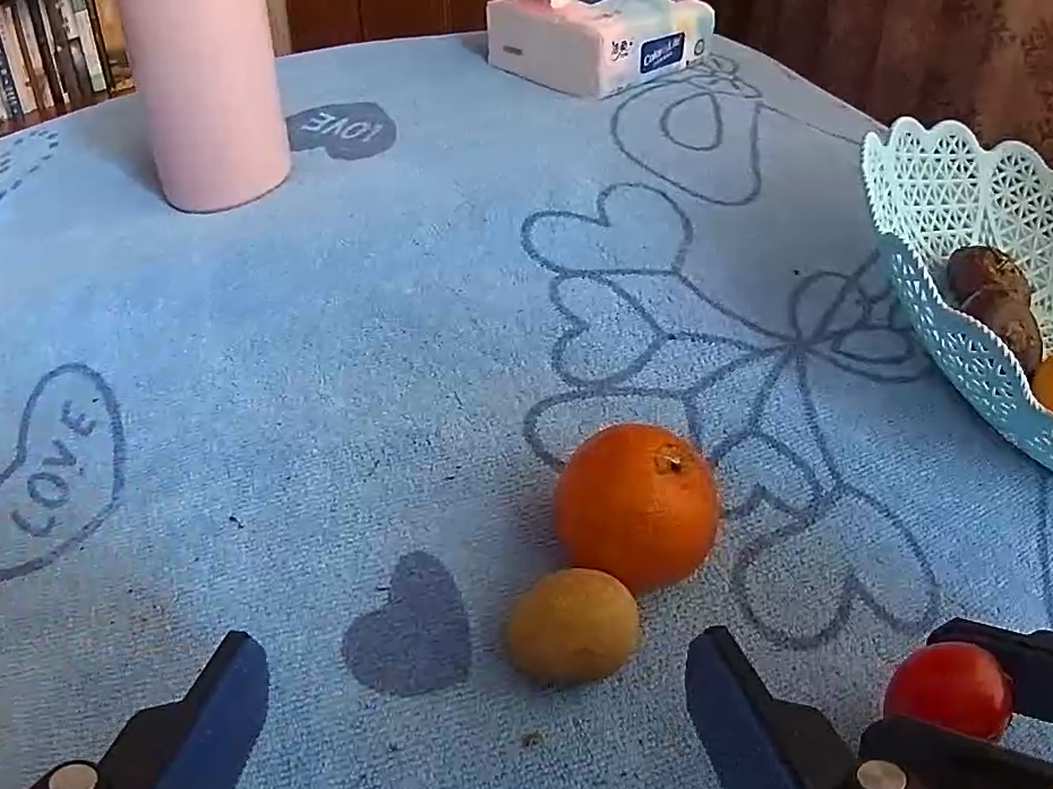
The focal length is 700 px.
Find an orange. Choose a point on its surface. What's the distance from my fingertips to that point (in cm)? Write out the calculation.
Where the fingertips would meet: pixel (476, 636), depth ≈ 13.1 cm
Orange: pixel (638, 507), depth ≈ 14.8 cm
Forward = object depth - fingertip depth = 14.8 - 13.1 = 1.7 cm
Right of the fingertips ≈ 3.5 cm
Down from the fingertips ≈ -2.3 cm
Straight-line distance = sqrt(forward^2 + right^2 + down^2) = sqrt(1.7^2 + 3.5^2 + (-2.3)^2) = 4.5 cm
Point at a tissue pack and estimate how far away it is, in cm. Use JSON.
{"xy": [599, 27], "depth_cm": 32.9}
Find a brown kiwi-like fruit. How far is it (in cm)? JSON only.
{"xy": [995, 308], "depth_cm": 19.5}
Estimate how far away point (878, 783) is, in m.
0.07
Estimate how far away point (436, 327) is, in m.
0.23
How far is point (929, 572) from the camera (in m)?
0.16
